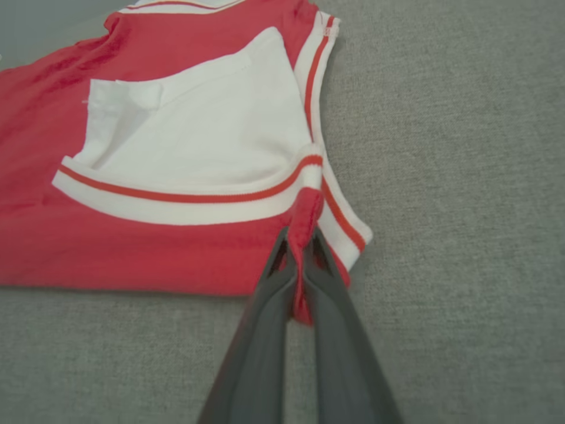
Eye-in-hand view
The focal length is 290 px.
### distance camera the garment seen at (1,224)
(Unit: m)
0.159 meters

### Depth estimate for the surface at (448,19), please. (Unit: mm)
168 millimeters

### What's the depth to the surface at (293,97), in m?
0.146 meters

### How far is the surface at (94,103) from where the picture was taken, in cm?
16.4 centimeters

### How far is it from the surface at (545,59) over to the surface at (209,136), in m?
0.175 meters

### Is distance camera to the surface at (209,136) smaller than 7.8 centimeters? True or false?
False

